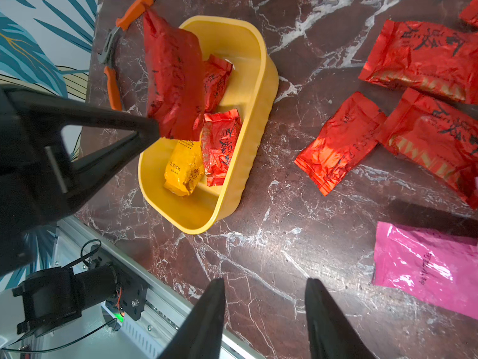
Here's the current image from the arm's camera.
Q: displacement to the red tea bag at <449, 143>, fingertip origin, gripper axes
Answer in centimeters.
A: right by 15.7, up by 2.7, forward by 10.7
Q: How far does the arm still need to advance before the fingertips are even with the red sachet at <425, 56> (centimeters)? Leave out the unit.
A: 14.2
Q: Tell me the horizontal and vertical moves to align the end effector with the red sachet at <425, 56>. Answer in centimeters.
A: right by 13.9, up by 8.8
